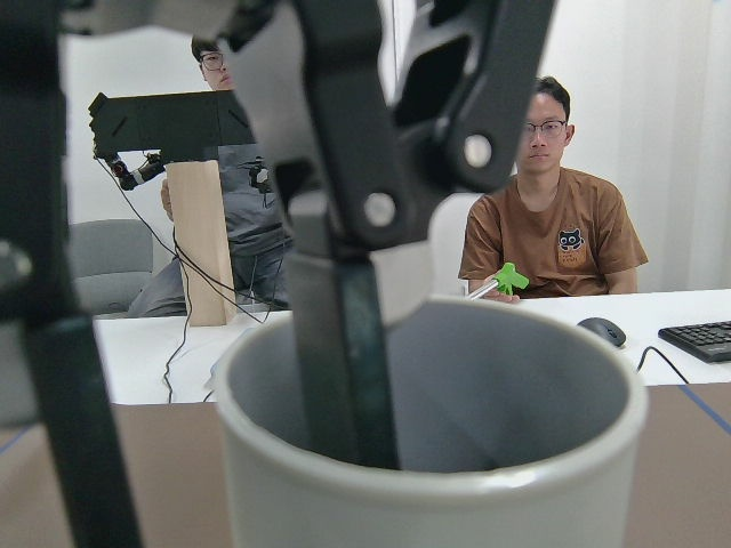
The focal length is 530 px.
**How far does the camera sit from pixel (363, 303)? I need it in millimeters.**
92mm

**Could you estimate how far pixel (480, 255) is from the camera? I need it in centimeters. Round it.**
161cm

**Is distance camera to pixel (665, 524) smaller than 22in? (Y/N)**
Y

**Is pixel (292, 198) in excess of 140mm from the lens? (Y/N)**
N

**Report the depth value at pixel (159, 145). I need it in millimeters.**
1205mm

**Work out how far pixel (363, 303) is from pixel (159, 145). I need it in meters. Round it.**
1.24m

